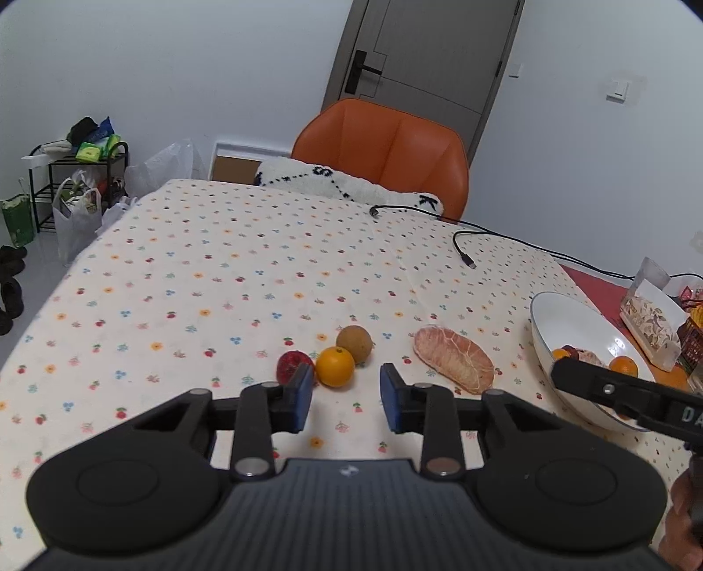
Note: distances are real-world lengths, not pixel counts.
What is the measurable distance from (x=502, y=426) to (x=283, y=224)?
0.341 meters

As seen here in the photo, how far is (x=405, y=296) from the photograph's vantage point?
1.029 ft

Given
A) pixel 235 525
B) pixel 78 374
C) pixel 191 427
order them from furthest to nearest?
1. pixel 78 374
2. pixel 191 427
3. pixel 235 525

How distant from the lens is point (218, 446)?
147 mm

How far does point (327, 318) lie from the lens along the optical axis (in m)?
0.257

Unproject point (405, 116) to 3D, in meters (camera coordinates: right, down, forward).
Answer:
(0.160, -0.506, 0.829)

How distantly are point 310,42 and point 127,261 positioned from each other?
1.505 metres

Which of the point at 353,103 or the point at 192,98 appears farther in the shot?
the point at 192,98

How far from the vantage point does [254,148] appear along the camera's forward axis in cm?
147.4

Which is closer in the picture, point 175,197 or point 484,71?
point 175,197

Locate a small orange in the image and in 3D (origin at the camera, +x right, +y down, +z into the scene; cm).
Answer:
[335, 366], at (-0.9, 4.4, 19.5)

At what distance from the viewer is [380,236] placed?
1.367 ft

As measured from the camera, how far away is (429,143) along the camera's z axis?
79.7 cm

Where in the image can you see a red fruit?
(293,363)

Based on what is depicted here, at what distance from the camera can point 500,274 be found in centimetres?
42.9

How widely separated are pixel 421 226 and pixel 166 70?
1553 mm

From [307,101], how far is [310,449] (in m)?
1.606

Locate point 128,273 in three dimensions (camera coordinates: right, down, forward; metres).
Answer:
(-0.186, -0.017, 0.231)

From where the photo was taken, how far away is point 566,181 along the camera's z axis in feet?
3.333
